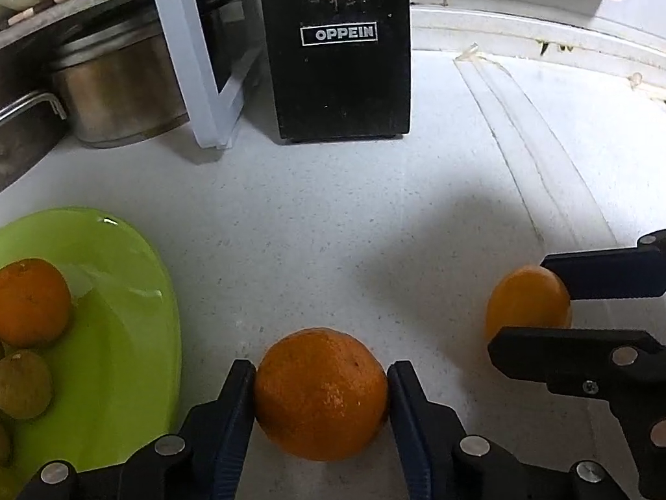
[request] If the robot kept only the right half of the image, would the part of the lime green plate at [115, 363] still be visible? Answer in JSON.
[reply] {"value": "no"}
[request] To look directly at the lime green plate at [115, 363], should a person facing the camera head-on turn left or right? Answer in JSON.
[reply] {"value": "right"}
